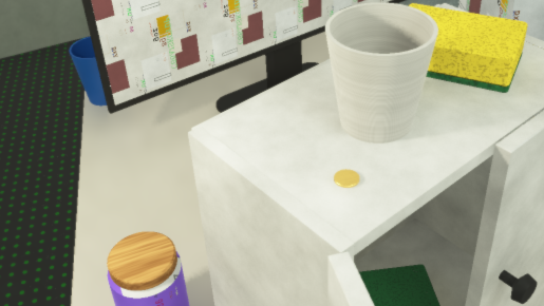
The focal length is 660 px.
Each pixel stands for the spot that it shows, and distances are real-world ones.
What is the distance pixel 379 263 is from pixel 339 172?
36.7 cm

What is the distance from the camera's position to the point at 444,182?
0.478 meters

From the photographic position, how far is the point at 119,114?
111.7 cm

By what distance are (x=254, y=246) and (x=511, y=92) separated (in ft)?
0.827

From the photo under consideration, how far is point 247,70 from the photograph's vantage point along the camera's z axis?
1208mm

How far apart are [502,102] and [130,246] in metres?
0.391

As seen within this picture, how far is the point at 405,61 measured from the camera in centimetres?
45.3

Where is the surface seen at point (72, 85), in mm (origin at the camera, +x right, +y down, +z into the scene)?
(-854, -287, 2806)

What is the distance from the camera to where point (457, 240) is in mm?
829

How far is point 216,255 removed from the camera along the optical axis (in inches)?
23.88

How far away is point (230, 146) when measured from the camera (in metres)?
0.518

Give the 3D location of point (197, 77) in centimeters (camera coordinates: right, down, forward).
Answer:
(-11.0, -11.1, 96.5)

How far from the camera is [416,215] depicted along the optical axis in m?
0.872

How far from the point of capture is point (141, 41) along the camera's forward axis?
879 millimetres

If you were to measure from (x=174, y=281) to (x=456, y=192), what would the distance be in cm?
34.9

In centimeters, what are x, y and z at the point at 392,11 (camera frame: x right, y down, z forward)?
(9.4, -11.1, 50.8)
